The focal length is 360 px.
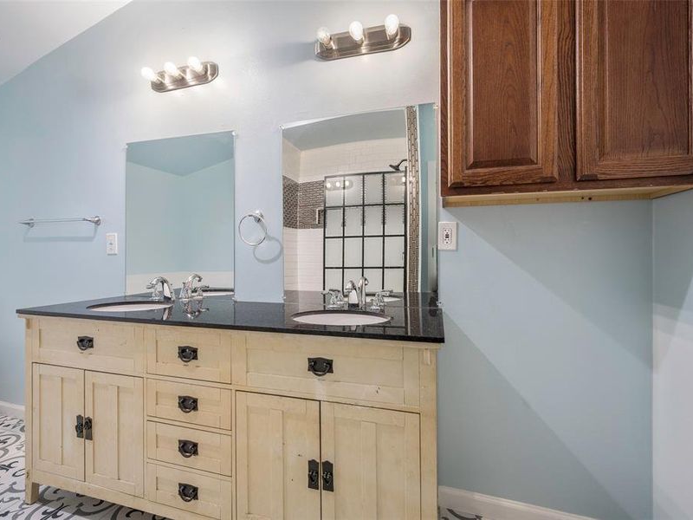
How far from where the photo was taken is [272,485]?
122cm

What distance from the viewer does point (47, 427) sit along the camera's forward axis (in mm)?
1559

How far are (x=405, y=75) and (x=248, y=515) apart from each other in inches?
73.5

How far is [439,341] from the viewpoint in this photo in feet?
3.40

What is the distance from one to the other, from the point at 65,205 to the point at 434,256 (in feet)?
7.77

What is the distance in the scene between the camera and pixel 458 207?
5.10 ft

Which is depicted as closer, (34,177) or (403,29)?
(403,29)

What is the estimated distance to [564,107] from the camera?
3.68 feet

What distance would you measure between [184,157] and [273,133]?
0.57 meters

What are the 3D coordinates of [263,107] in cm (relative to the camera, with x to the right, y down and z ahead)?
(-44, -80, 187)

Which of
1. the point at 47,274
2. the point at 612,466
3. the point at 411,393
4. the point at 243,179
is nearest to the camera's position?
the point at 411,393

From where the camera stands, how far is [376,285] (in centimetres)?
169

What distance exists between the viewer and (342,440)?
115 centimetres

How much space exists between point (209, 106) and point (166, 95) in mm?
300

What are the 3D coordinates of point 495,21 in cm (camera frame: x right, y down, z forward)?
(48, -77, 116)

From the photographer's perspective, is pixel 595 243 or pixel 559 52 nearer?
pixel 559 52

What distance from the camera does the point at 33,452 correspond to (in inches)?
62.4

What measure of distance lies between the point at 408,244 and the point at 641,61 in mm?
966

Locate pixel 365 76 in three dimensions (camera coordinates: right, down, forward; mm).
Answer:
(91, -861, 1683)

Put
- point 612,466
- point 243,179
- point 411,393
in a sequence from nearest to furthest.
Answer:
1. point 411,393
2. point 612,466
3. point 243,179

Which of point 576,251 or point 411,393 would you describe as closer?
point 411,393

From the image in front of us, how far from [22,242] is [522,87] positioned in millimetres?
3110

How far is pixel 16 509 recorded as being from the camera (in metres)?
1.56
